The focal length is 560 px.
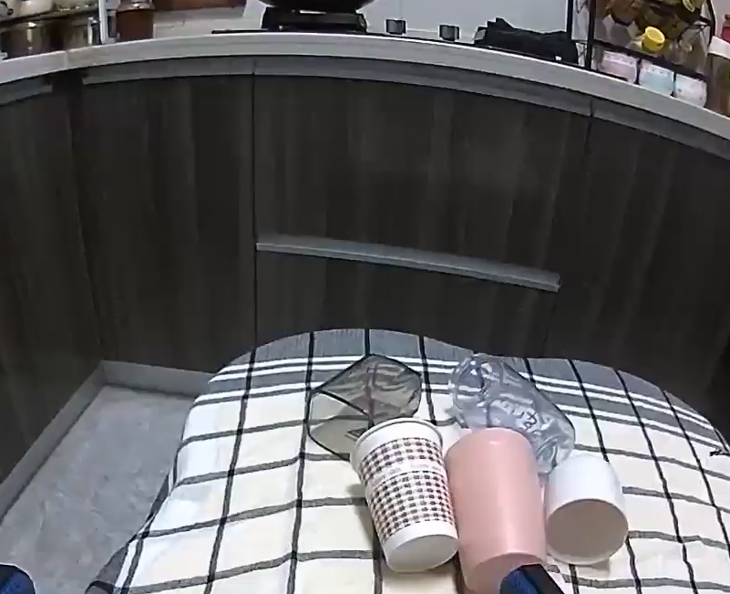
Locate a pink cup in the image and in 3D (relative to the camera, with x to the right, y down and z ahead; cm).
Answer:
(498, 508), at (9.4, 13.8, 35.4)

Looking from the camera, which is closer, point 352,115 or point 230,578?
point 230,578

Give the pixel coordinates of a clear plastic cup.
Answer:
(511, 408)

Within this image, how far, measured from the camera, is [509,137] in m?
0.95

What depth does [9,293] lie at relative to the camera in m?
0.86

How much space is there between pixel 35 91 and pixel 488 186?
835mm

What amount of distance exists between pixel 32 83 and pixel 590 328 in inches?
45.54

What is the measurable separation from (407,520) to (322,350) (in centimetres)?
29.6

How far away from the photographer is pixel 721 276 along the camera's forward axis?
3.242 ft

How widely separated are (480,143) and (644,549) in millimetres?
735

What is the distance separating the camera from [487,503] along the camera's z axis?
35.8 cm

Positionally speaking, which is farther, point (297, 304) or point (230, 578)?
point (297, 304)

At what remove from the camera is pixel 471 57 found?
0.88 meters

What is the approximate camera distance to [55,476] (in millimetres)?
999

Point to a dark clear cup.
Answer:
(365,399)

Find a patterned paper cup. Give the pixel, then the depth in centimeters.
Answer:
(406, 495), 35.9 centimeters

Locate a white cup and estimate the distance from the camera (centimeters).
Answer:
(586, 508), 36.1 centimeters

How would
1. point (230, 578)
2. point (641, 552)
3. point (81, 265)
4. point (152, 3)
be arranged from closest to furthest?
1. point (230, 578)
2. point (641, 552)
3. point (81, 265)
4. point (152, 3)

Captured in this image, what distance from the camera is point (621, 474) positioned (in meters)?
0.48

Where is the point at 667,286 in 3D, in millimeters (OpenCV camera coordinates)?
(612, -48, 1020)

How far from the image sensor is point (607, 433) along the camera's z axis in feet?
1.75

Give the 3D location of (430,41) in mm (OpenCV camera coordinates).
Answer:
(125, -438, 888)
